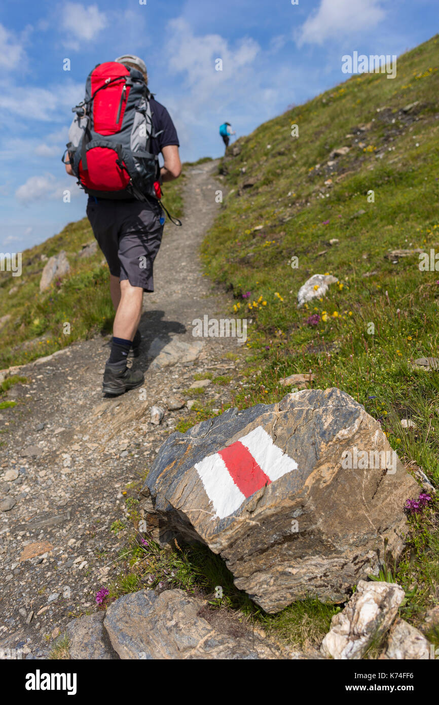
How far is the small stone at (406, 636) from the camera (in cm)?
200.4
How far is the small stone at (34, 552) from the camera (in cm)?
353.7
